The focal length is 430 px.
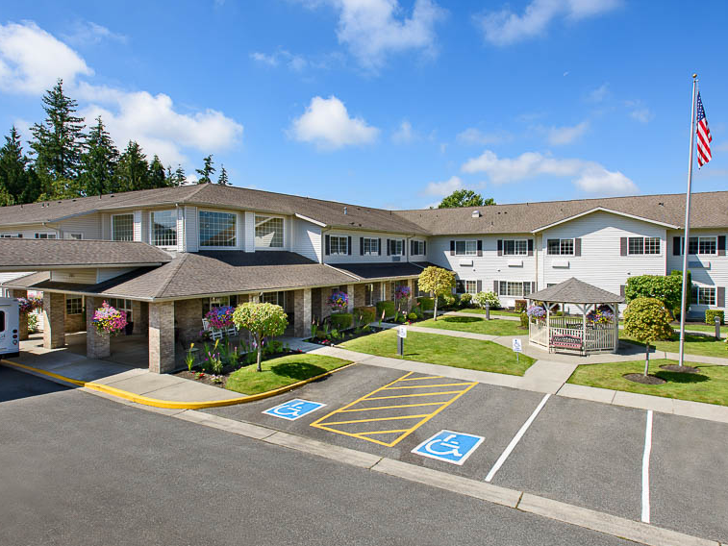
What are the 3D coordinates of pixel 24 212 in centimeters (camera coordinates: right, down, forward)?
(-2466, -437, 3119)

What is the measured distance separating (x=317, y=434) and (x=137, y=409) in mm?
5709

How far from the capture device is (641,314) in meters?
15.3

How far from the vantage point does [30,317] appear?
2352cm

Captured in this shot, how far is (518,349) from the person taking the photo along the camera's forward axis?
641 inches

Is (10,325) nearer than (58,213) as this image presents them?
Yes

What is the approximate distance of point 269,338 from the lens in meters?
21.4

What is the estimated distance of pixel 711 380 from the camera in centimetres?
1502

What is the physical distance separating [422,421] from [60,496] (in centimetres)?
805

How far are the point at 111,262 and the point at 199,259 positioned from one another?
11.8 feet

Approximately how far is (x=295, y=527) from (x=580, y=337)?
16632 millimetres

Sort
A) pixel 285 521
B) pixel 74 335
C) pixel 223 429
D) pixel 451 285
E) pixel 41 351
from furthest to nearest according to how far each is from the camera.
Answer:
pixel 451 285
pixel 74 335
pixel 41 351
pixel 223 429
pixel 285 521

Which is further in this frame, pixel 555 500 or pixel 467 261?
pixel 467 261

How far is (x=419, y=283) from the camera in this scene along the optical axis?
2893cm

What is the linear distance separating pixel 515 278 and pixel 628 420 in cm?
2287

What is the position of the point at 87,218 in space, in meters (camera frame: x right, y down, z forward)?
(-15.49, -3.04, 23.98)

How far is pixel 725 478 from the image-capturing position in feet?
28.0

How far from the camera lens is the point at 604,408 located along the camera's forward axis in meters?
12.6

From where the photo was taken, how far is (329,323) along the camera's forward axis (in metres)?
24.8

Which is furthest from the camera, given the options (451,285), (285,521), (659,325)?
(451,285)

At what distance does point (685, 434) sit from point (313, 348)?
14.0 m

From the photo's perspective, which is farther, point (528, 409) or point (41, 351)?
point (41, 351)

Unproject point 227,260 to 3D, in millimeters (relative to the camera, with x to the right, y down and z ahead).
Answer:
(-6759, -642, 21189)
